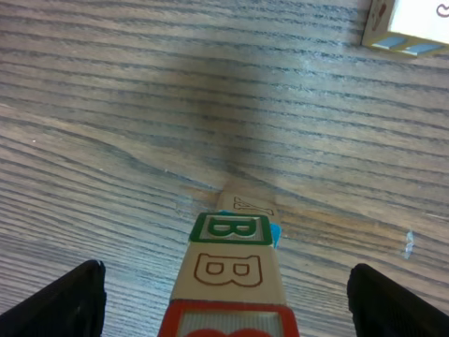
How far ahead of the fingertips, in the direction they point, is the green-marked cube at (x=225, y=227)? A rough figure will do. 2 centimetres from the fingertips.
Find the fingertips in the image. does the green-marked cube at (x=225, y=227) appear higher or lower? The green-marked cube at (x=225, y=227) is higher in the image.
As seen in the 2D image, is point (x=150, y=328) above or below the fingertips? Point (x=150, y=328) appears below the fingertips in the 2D image.
